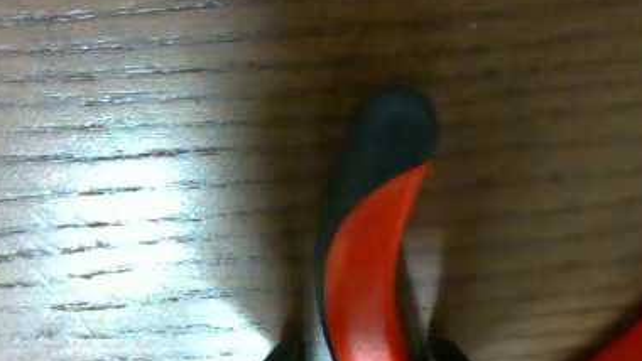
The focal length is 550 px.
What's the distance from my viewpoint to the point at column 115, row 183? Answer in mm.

~84 mm.

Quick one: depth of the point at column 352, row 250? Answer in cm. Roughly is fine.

~8 cm.

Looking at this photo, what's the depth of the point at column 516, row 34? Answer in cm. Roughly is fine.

~7 cm.

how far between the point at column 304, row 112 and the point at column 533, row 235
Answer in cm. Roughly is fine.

~4 cm.

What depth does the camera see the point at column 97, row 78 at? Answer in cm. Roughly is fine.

~8 cm.

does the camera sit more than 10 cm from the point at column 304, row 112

Nope.

